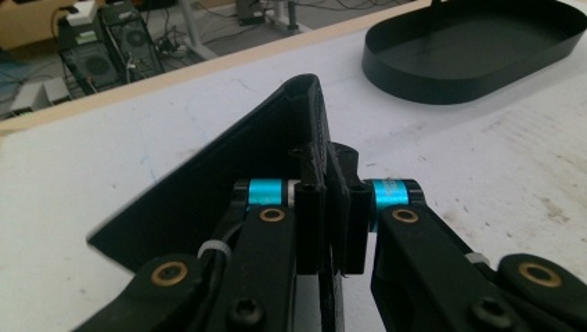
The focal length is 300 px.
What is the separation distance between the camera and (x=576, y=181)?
0.234 meters

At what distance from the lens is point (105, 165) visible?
0.911ft

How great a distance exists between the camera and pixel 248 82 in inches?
14.15

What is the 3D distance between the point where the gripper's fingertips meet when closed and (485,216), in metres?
0.169

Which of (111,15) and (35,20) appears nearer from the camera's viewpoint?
(111,15)

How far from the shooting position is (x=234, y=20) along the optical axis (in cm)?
210.2

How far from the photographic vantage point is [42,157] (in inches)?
11.46

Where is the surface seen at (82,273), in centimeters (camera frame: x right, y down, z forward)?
(-14.7, 7.4, 20.7)

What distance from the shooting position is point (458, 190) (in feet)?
0.770

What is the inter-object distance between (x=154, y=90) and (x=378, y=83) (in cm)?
26.7

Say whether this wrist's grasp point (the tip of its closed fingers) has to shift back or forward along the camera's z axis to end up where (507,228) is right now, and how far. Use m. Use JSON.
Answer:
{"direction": "forward", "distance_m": 0.097}

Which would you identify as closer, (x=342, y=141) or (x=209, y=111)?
(x=342, y=141)

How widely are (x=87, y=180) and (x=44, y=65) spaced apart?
6.971 feet

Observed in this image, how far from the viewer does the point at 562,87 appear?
31.7 cm

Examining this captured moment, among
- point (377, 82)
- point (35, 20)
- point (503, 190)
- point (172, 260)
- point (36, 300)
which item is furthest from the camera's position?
point (35, 20)

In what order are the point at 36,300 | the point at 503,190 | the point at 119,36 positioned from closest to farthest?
the point at 36,300, the point at 503,190, the point at 119,36

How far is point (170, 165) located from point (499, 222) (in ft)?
0.881

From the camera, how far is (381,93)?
32.9cm

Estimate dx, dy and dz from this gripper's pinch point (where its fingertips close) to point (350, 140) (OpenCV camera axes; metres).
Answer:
(0.044, -0.031, 0.166)

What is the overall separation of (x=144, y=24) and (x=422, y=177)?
5.003ft

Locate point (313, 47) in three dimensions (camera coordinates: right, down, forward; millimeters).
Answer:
(27, -162, 409)

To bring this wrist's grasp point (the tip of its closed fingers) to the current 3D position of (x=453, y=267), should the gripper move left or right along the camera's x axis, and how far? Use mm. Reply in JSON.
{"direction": "right", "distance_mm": 21}

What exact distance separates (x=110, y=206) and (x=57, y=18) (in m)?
1.579

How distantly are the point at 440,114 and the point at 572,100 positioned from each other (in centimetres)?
13.6

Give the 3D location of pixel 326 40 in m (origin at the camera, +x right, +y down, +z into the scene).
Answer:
(0.046, -0.177, 0.423)

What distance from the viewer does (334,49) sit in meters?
0.404
